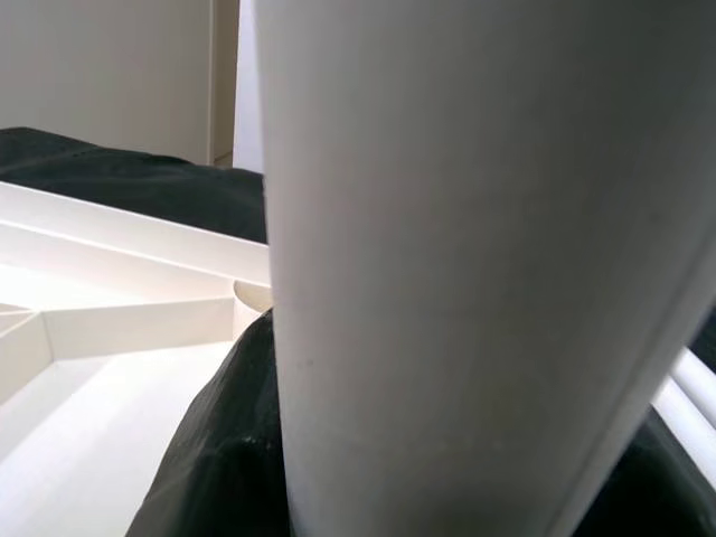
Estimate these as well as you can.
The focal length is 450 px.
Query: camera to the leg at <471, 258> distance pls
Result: 1.9 in
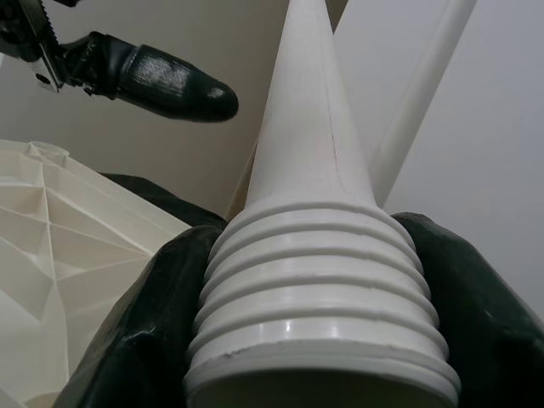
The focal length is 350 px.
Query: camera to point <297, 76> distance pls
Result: 4.6 in
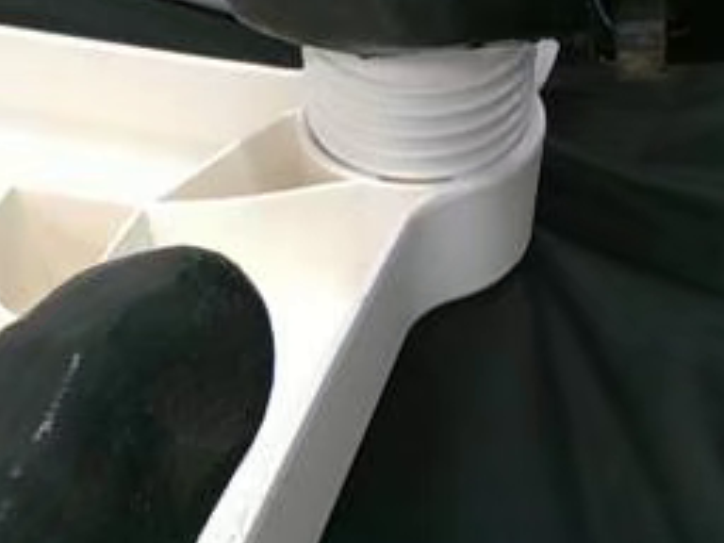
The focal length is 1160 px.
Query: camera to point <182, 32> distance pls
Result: 14.3 in
